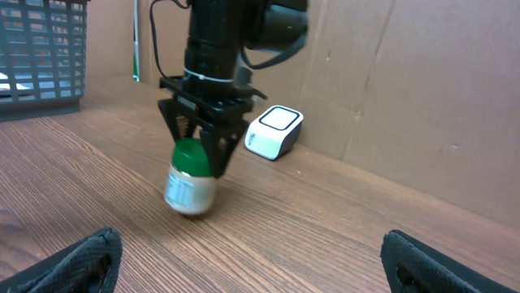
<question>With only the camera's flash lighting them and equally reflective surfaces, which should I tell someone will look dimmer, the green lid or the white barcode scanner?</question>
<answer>the white barcode scanner</answer>
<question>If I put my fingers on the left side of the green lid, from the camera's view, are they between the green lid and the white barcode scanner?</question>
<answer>no</answer>
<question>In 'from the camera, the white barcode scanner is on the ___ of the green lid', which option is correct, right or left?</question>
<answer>right</answer>
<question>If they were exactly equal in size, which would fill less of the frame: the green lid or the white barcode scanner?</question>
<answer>the white barcode scanner</answer>
